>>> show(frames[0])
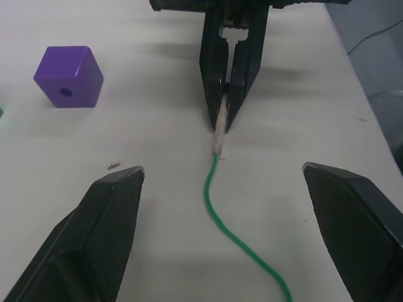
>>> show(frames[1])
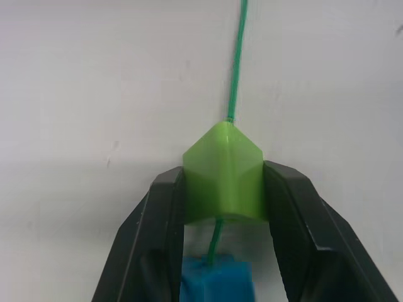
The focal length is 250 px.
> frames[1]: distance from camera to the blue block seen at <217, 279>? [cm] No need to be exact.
approximately 8 cm
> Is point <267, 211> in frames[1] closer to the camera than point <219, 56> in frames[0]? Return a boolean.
true
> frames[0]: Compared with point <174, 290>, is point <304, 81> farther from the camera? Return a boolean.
true
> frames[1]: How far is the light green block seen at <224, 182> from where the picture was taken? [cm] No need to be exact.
approximately 8 cm
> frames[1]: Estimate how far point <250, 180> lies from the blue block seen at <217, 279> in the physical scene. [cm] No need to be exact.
approximately 3 cm
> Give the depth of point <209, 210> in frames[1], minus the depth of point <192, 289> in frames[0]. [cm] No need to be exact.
-2 cm
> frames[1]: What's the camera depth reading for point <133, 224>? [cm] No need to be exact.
approximately 7 cm
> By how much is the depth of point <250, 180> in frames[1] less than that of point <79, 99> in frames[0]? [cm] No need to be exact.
7 cm
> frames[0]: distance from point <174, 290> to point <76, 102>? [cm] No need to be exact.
approximately 13 cm
